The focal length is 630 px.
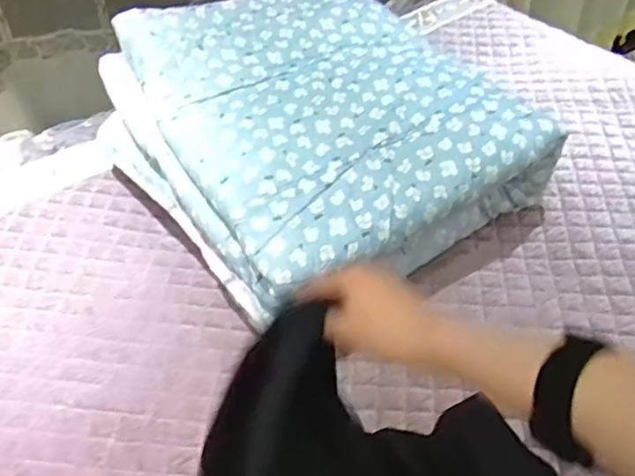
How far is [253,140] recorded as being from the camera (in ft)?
2.361

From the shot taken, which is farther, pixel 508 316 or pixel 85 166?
pixel 85 166

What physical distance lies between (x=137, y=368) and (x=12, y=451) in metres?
0.143

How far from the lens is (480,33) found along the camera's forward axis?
4.056ft

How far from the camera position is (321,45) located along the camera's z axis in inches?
34.48

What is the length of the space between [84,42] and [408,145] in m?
0.624

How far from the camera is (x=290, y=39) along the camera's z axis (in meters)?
0.872

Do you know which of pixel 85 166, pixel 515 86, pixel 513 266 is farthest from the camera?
pixel 515 86

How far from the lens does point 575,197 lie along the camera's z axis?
35.07 inches

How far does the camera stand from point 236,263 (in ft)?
2.223

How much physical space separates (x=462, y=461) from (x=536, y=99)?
692mm

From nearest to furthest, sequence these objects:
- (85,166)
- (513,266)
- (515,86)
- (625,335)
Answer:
(625,335) < (513,266) < (85,166) < (515,86)

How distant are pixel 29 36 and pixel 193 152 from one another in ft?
1.590

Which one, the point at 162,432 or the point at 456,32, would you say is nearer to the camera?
the point at 162,432

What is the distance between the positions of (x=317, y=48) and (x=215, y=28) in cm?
14.0

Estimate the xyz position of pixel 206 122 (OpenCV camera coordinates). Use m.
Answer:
(-0.129, -0.134, 0.745)

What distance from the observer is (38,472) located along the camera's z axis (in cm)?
62.6

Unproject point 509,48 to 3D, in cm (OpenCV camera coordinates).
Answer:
(35.8, -35.3, 117.9)

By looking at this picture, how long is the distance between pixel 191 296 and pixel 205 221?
0.114 meters

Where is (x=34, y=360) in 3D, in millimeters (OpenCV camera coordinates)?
(-316, 137, 715)

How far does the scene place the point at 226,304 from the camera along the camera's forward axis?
753mm

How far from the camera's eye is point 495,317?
73.4 centimetres

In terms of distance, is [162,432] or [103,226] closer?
[162,432]
